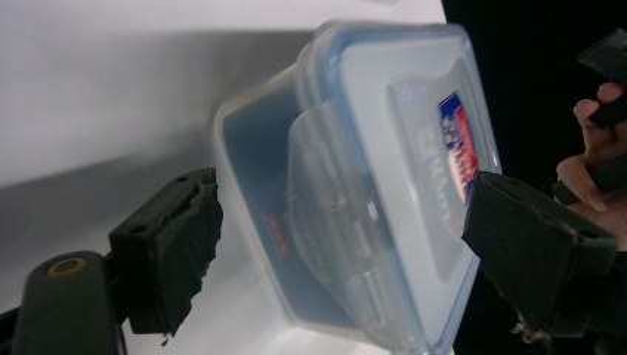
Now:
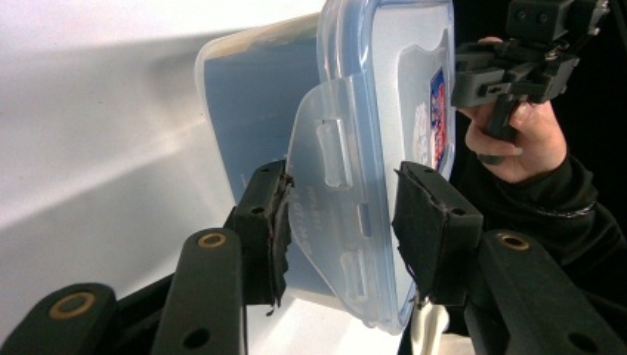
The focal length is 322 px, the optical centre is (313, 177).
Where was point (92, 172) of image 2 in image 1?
hidden
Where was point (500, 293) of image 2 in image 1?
on the gripper
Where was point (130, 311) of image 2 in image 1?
on the gripper
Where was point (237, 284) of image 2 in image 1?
on the gripper
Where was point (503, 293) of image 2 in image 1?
on the gripper
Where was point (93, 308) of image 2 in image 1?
on the gripper
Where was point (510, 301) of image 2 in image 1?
on the gripper
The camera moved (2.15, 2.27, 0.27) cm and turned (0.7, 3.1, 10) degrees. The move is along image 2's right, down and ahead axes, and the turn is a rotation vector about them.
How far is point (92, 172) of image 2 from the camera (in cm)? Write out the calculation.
In image 1: hidden, so can't triangulate
Depth ~ 11.2 cm
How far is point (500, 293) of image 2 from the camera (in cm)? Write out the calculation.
In image 1: it moves with the camera, so can't triangulate
Depth ~ 5.9 cm
